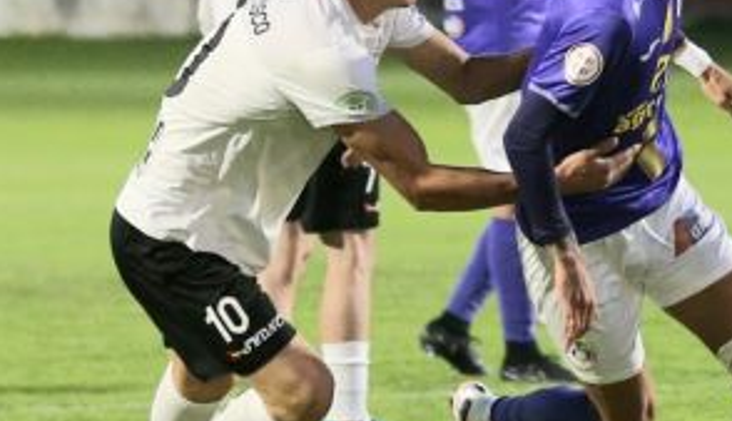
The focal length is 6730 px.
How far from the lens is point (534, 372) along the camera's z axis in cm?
2553

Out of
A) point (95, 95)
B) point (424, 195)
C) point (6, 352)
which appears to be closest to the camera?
point (424, 195)

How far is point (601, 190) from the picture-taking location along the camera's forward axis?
15967mm

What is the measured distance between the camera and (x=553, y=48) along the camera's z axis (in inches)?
615

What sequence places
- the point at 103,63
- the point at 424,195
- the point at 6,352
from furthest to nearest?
the point at 103,63 → the point at 6,352 → the point at 424,195

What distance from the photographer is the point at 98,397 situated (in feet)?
81.4

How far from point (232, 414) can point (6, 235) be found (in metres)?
21.3

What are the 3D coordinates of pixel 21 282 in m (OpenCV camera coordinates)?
(-1.70, 0.36, 33.26)

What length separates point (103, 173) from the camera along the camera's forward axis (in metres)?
46.6

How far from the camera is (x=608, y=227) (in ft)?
52.8

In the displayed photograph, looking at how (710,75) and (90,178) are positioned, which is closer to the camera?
(710,75)

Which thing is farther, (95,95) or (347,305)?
(95,95)

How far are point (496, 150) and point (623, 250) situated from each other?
8779 millimetres

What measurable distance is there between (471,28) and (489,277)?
1067mm

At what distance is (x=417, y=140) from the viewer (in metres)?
15.9

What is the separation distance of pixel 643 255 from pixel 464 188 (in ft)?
1.87

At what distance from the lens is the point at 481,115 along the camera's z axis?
24903 millimetres

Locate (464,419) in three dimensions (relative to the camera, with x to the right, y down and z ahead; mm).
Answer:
(261, 554, 17848)

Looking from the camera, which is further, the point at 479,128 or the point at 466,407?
the point at 479,128

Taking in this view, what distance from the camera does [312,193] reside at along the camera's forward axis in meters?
21.9

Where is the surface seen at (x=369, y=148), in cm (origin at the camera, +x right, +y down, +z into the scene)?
(1, -15, 1591)

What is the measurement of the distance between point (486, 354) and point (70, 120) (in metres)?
30.1

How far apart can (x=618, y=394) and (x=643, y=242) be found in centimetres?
70
